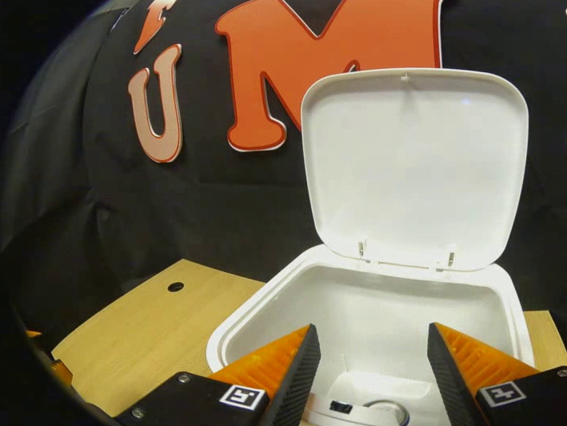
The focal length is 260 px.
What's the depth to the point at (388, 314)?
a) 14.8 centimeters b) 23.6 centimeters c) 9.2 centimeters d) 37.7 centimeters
b) 23.6 centimeters
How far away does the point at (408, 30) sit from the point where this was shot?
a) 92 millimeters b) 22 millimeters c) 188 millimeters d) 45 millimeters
c) 188 millimeters
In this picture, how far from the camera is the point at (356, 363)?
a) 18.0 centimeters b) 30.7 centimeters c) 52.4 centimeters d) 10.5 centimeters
b) 30.7 centimeters
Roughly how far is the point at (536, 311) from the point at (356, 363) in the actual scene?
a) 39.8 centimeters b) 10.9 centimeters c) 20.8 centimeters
a) 39.8 centimeters
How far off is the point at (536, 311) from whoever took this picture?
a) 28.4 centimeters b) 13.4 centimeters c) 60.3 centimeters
a) 28.4 centimeters
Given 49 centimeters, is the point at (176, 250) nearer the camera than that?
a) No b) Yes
a) No
